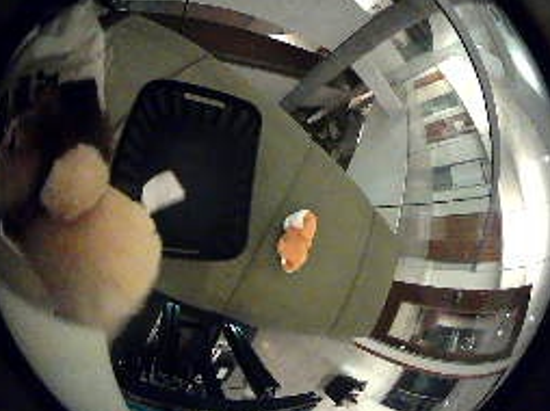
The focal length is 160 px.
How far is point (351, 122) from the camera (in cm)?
529.6
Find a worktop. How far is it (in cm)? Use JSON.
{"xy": [338, 226], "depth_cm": 68.5}
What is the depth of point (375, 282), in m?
0.82
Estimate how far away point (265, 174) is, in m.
0.54
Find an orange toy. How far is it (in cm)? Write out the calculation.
Pixel: (297, 239)
Edges: (284, 271), (306, 210)
Size in pixels = sqrt((306 - 284)^2 + (271 - 210)^2) = 65 px
Actual size: about 21.5 cm
Depth = focal length * actual size / size in pixels = 160 * 21.5 / 65 = 52.9 cm
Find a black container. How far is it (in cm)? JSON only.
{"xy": [189, 171], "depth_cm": 42.0}
